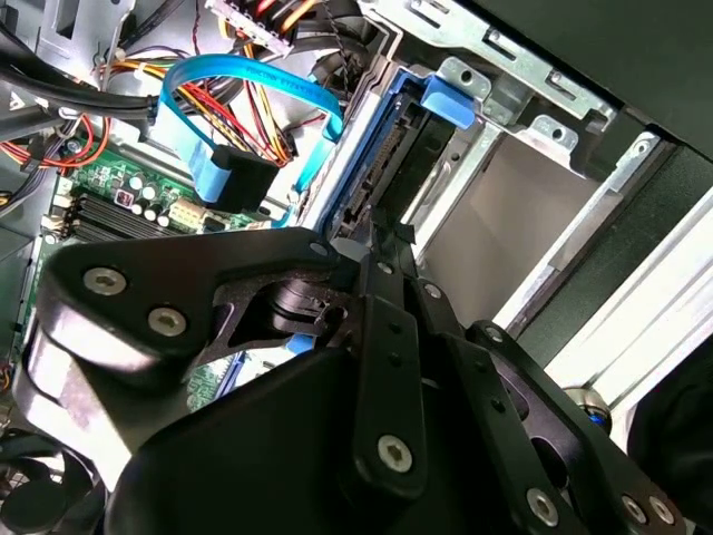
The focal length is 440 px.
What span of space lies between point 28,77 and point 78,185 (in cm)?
11.9

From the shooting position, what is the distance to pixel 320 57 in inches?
10.10

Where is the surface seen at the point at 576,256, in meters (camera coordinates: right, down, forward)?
(0.076, -0.003, 0.150)

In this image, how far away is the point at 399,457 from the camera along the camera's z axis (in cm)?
6.4

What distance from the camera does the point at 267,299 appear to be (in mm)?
109

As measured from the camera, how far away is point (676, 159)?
13.2 cm

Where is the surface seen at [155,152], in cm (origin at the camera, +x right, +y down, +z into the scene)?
(-13.2, -7.5, 29.0)

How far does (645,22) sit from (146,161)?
277 millimetres

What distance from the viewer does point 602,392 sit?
1.334 ft

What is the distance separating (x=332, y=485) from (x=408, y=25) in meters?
0.112

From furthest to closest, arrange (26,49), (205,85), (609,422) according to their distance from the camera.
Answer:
(609,422)
(205,85)
(26,49)

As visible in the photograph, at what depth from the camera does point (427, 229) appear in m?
0.325

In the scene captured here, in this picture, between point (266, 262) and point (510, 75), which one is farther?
point (510, 75)

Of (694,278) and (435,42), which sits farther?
(694,278)

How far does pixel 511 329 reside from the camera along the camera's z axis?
0.533 feet

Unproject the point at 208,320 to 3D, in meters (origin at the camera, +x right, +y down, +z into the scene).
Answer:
(-0.025, 0.009, 0.074)

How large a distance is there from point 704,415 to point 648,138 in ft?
1.970

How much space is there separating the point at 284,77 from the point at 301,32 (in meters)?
0.044

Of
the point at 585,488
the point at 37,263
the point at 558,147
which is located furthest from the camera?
the point at 37,263

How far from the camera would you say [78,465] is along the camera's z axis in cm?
32.6

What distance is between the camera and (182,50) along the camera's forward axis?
0.257 metres

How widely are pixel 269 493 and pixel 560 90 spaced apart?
12.8 cm

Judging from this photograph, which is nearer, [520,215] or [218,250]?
[218,250]
